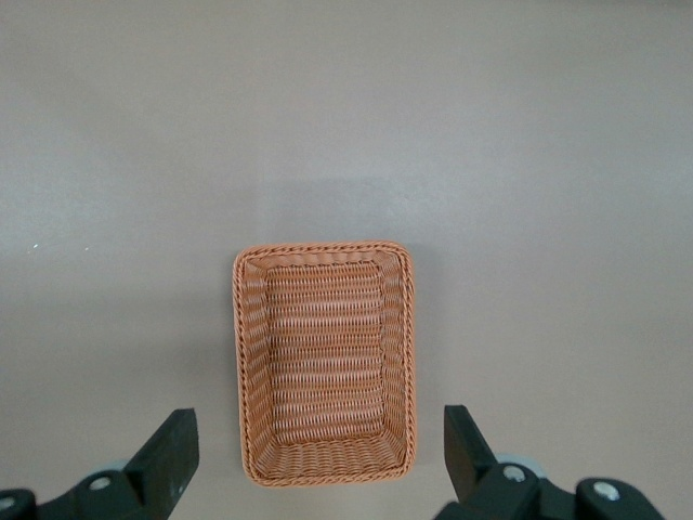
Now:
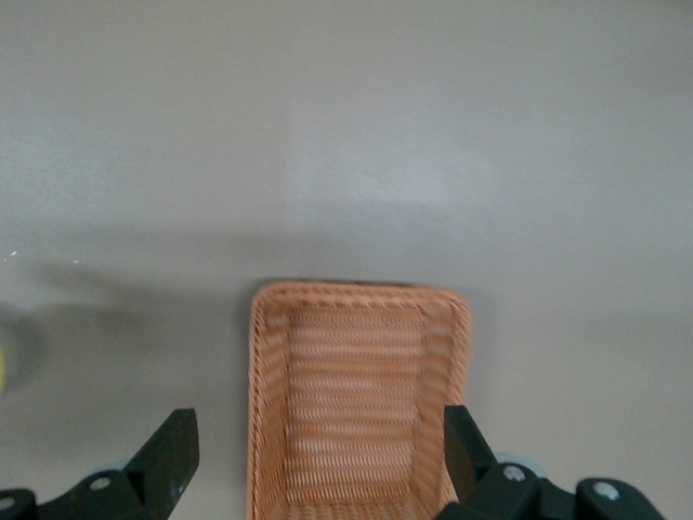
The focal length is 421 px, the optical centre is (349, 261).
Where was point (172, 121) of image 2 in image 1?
[158, 127]
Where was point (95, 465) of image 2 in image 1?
[112, 421]
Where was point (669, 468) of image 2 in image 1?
[604, 385]
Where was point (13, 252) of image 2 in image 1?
[35, 245]
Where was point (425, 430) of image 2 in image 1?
[388, 369]
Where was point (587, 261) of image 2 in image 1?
[510, 212]
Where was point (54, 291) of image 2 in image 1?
[70, 275]
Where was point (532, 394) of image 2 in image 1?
[478, 331]
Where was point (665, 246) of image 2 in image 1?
[574, 194]
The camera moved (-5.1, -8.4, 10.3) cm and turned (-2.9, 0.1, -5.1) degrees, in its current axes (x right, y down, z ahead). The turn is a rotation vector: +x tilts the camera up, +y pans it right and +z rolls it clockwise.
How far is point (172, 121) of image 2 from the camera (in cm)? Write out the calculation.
In image 1: (158, 127)
Lens distortion: small
With the camera's turn undone = (158, 127) rotated by (2.9, -0.1, 5.1) degrees = (167, 86)
Shift in y = 86 − 121 = -35 px
Pixels from centre = 86 − 261 = -175 px
Depth = (focal length × move down − pixels from centre × move ahead) / shift = (421 × (-8.4) − (-175) × 10.3) / (-35) = (-3536.4 − (-1802.5)) / (-35) = -1733.9 / (-35) = 49.5 cm
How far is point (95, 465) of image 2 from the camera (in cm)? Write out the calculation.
In image 1: (112, 421)
Lens distortion: small
With the camera's turn undone = (112, 421) rotated by (2.9, -0.1, 5.1) degrees = (103, 376)
Shift in y = 376 − 465 = -89 px
Pixels from centre = 376 − 261 = 115 px
Depth = (focal length × move down − pixels from centre × move ahead) / shift = (421 × (-8.4) − 115 × 10.3) / (-89) = (-3536.4 − 1184.5) / (-89) = -4720.9 / (-89) = 53.0 cm
